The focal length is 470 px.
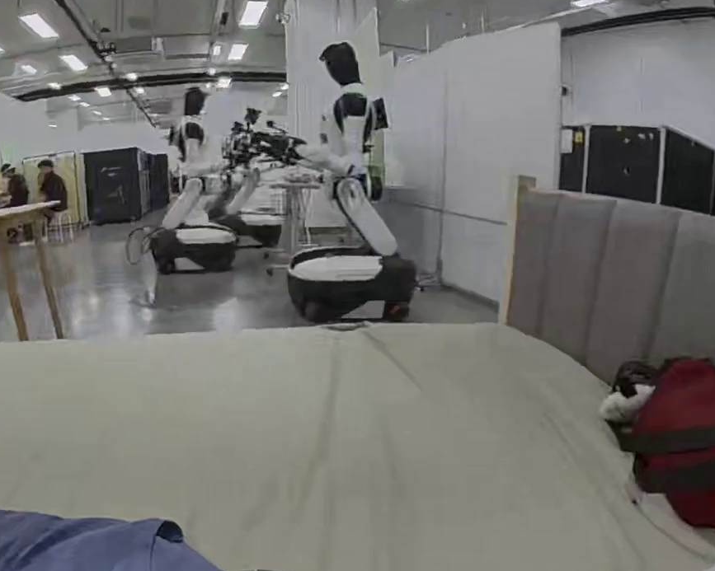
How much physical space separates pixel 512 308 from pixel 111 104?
782.8cm

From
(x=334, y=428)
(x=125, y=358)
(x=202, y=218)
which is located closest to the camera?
(x=334, y=428)

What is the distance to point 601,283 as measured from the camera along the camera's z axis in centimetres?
85.8

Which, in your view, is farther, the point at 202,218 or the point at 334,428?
the point at 202,218

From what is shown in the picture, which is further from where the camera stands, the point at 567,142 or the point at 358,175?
the point at 567,142

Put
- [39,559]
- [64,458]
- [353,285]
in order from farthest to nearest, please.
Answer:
[353,285]
[64,458]
[39,559]

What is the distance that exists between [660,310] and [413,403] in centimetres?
46.0

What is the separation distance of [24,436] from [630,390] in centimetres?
92.3

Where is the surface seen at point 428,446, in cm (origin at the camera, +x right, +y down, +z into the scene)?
(10.2, 21.4, 61.2)

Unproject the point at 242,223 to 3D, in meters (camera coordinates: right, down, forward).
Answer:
(-1.137, -0.648, 4.656)

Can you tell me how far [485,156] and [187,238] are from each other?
7.550 ft

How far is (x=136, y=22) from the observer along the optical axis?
6.967 metres

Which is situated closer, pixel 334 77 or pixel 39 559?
pixel 39 559

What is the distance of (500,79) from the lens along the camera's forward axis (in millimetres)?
2768

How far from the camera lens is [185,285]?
11.246ft

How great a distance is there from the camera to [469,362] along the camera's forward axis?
3.018 ft

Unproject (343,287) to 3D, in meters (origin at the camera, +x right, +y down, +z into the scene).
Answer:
(-0.073, 0.012, 2.499)

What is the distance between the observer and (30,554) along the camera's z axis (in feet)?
0.954

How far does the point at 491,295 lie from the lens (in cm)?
306.1

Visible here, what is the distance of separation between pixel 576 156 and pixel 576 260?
12.710ft

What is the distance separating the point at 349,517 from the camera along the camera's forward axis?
45.7cm

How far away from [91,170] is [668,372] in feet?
25.721

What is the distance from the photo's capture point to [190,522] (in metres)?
0.418
